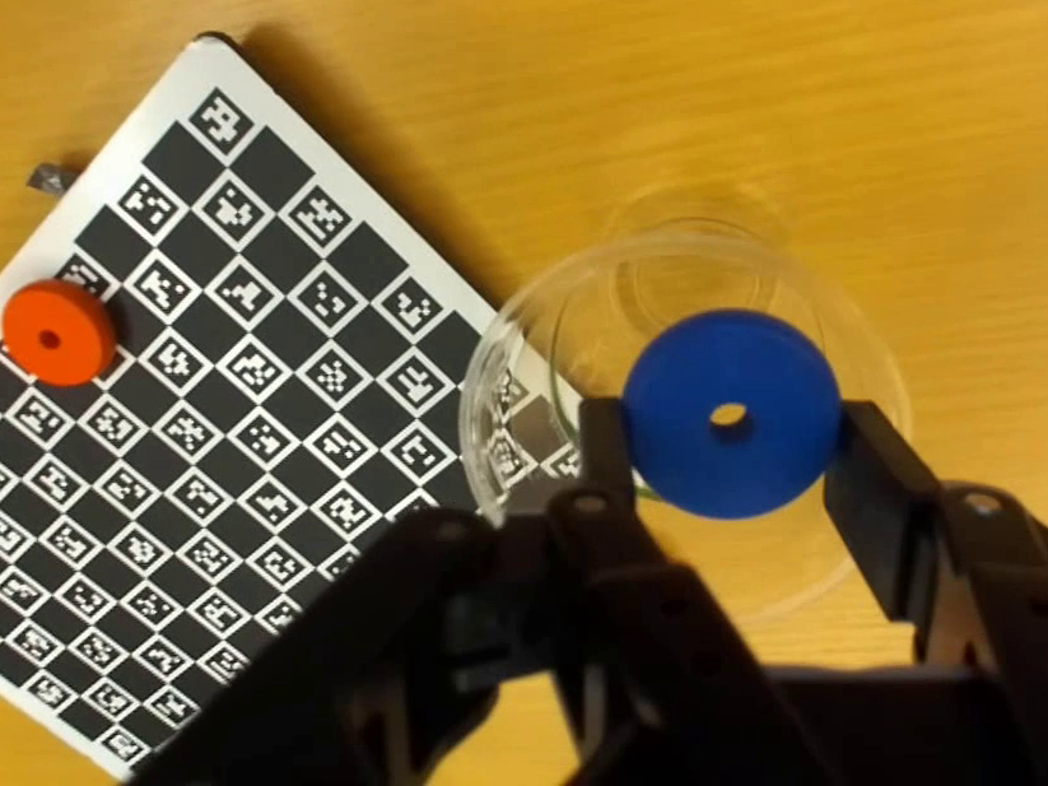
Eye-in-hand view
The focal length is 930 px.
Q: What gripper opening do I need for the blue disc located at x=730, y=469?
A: around 3.7 centimeters
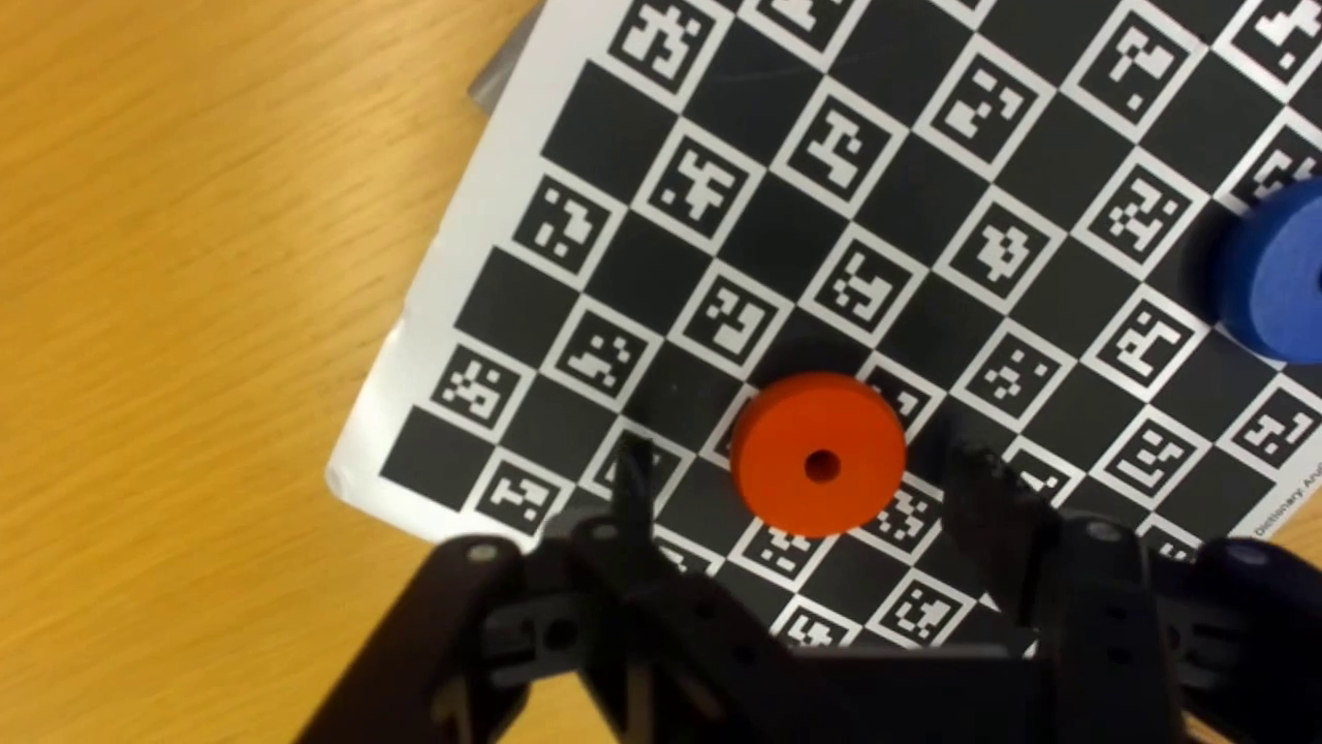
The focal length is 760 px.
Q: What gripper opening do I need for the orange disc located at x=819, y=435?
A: around 3.6 centimeters
